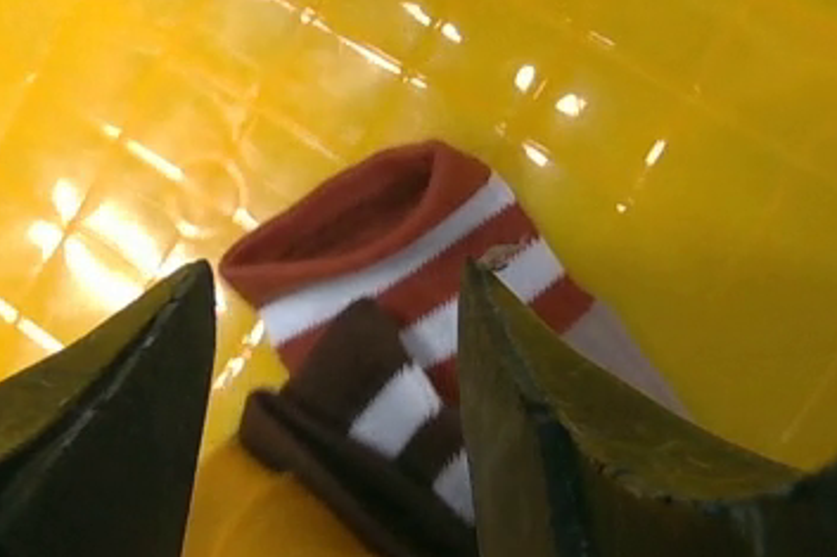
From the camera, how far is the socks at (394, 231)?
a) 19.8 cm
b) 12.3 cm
a) 19.8 cm
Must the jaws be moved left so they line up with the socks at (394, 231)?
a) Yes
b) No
b) No
